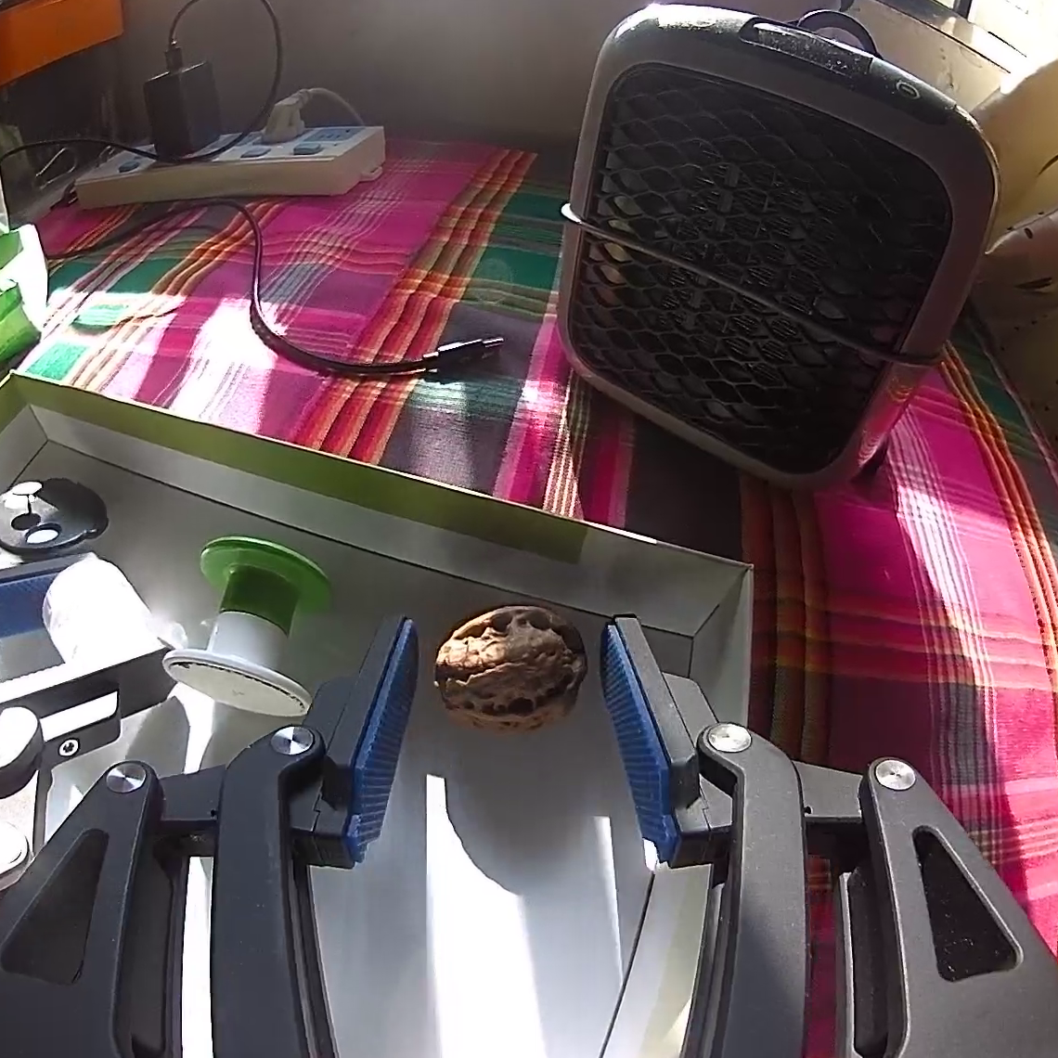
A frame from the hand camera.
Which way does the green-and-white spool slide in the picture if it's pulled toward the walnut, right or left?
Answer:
right
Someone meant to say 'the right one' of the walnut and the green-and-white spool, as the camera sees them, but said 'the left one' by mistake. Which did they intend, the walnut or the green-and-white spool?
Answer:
the walnut
